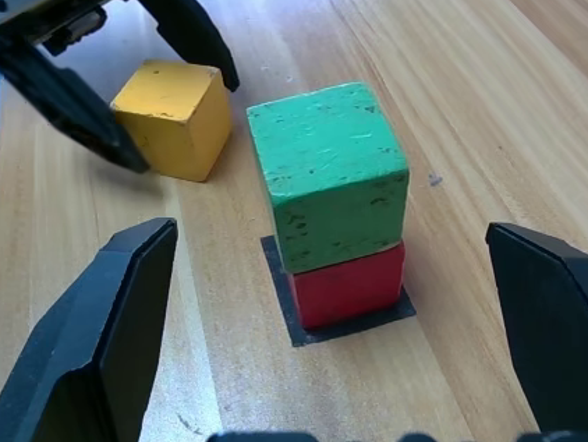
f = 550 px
At what distance from the camera does pixel column 102, row 290 appear?
A) 92 mm
B) 194 mm
=> A
At what distance from the camera does pixel column 304, row 396 appear?
A) 64 mm
B) 112 mm
C) 196 mm
D) 342 mm
=> C
At what distance from the camera does pixel column 538, row 357 appear?
A) 313 mm
B) 152 mm
C) 105 mm
D) 218 mm
=> C
At what distance from the camera does pixel column 382, row 377 appear?
A) 197 mm
B) 358 mm
=> A
At what distance from the camera does pixel column 107, row 248 appear?
A) 104 mm
B) 63 mm
=> A
At what distance from the camera does pixel column 528, row 359 appear?
A) 56 mm
B) 109 mm
C) 212 mm
D) 29 mm
=> B
